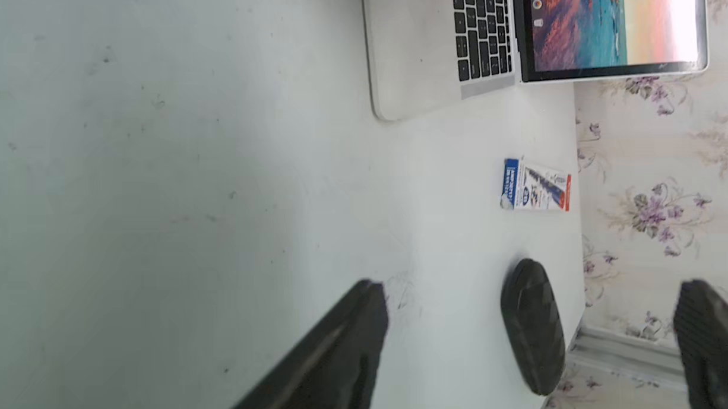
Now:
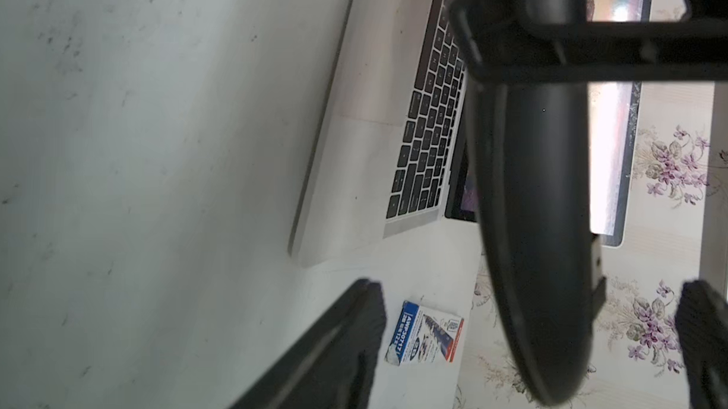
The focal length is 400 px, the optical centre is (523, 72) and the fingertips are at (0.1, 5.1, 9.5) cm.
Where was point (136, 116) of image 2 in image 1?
out of view
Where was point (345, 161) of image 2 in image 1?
[398, 26]
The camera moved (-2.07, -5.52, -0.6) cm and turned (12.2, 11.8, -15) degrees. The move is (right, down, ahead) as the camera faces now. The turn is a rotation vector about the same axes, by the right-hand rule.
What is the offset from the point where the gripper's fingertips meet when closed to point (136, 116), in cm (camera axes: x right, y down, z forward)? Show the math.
Match in image 1: out of view, so can't triangulate
Estimated depth ≈ 14.7 cm
Right of the camera = (x - centre x) * depth / focal length = (136 - 523) * 14.7 / 400 = -14.2 cm
Down from the camera = (y - centre y) * depth / focal length = (116 - 72) * 14.7 / 400 = 1.6 cm
Offset = (right, down, depth) - fingertips = (-14.2, 1.6, 14.7) - (0.1, 5.1, 9.5) = (-14.3, -3.5, 5.2) cm
If I closed now, would that point be between the fingertips? no
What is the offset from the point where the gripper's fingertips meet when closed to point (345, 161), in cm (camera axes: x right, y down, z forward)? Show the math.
Match in image 1: (398, 26)
Lens distortion: small, but non-square pixels can throw off triangulation
Estimated depth ≈ 25.6 cm
Right of the camera ≈ -11.4 cm
Down from the camera ≈ 5.3 cm
Offset = (right, down, depth) - fingertips = (-11.4, 5.3, 25.6) - (0.1, 5.1, 9.5) = (-11.5, 0.2, 16.1) cm
If I closed now, would that point be between the fingertips? no
